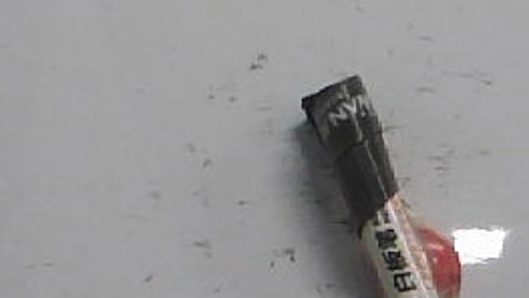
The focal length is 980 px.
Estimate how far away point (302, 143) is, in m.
0.343
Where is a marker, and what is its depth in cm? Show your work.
Pixel: (342, 117)
Edges: (374, 267), (422, 248)
Size in the image = sqrt((422 - 374)^2 + (267 - 248)^2) = 52 px
Real size: about 1.7 cm
Distance = focal length * real size / size in the image = 980 * 1.7 / 52 = 32.0 cm
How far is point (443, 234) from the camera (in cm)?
33.6
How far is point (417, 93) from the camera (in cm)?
34.3
